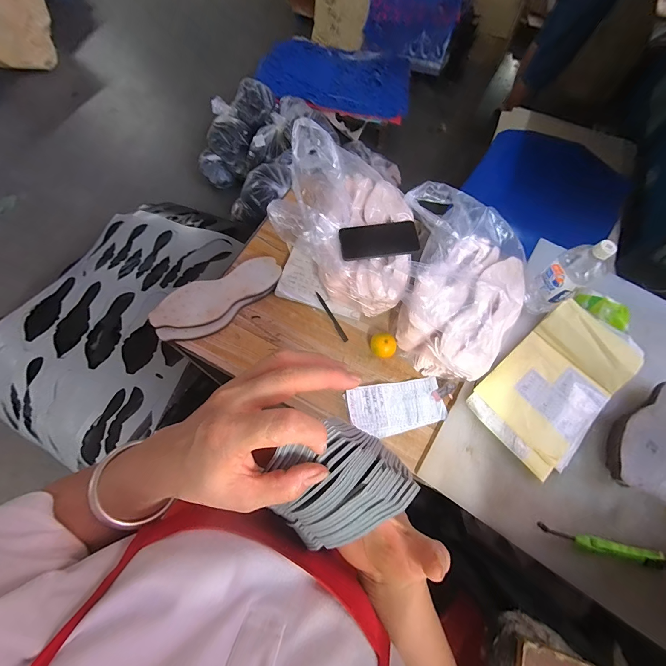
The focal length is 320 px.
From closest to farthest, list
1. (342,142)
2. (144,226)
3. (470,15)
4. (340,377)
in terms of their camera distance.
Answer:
1. (340,377)
2. (144,226)
3. (342,142)
4. (470,15)

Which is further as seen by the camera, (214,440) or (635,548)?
(635,548)

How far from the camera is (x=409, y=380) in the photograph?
69.9cm

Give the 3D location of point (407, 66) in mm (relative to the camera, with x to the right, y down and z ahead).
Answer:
(445, -1594, 1916)

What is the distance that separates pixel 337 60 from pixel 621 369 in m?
2.133

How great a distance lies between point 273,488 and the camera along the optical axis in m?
0.197

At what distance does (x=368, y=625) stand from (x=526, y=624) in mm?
318

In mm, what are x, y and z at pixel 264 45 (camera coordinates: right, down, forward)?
(-451, -1893, 2109)

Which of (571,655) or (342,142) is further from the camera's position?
(342,142)

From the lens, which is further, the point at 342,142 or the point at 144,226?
the point at 342,142

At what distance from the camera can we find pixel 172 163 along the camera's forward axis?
1.941 metres

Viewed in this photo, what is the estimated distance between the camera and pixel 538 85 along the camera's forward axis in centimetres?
162.7

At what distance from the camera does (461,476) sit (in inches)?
24.41

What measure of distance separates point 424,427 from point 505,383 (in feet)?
0.641

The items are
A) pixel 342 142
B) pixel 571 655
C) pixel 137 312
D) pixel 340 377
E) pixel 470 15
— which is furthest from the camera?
pixel 470 15

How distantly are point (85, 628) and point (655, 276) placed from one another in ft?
5.971

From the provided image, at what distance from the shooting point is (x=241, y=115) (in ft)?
5.493

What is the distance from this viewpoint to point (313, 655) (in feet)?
0.669

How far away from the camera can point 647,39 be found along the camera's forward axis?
5.063ft

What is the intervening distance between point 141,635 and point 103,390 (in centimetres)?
92.2

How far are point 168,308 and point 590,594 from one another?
0.954 m

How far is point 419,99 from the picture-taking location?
2.059m

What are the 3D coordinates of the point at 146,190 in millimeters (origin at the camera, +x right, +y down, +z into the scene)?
(-1075, -821, 1848)
